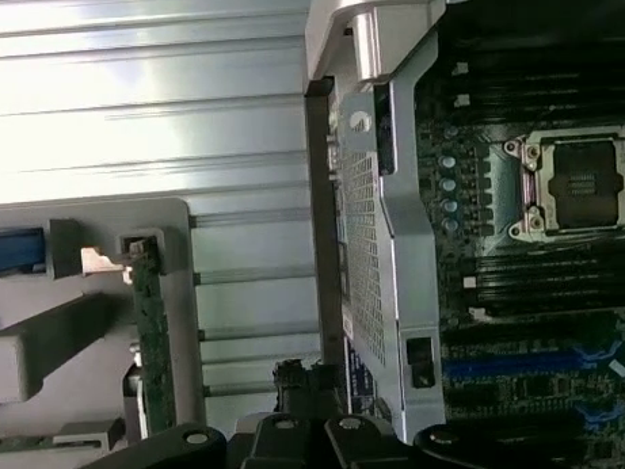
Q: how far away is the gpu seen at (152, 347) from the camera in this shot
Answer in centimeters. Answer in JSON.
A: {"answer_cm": 30.0}
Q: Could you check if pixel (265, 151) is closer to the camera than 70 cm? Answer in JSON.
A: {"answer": true}
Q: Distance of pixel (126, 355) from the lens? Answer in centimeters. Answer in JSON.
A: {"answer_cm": 36.1}
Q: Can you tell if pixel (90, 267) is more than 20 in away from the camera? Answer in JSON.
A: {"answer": false}
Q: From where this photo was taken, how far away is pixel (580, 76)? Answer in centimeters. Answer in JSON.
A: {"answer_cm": 36.2}
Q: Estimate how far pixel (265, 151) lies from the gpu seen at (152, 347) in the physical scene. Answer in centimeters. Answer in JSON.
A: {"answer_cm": 15.1}
